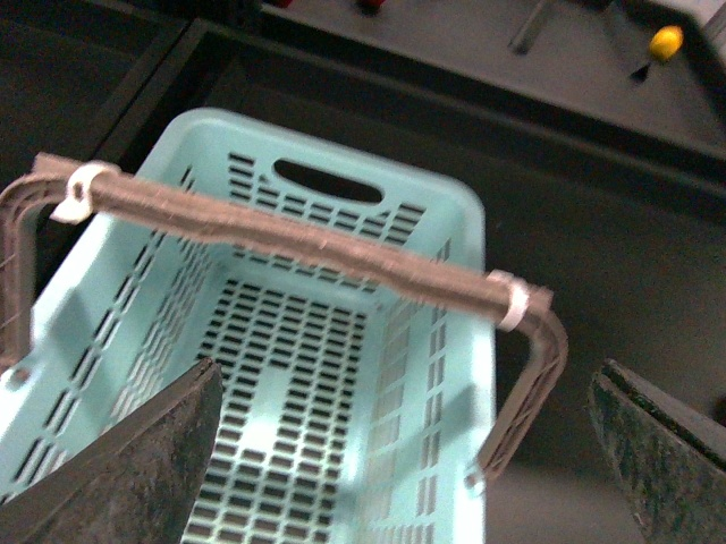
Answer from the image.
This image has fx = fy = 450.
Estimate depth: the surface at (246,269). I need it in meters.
Close to 0.508 m.
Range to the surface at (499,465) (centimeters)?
Maybe 24.9 cm.
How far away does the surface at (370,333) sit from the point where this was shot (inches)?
I'd say 20.2 in.
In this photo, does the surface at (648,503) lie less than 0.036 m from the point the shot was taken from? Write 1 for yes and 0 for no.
0
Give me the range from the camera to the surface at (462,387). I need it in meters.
That's 0.301 m.
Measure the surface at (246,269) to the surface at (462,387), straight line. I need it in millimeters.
About 297 mm, straight-line.
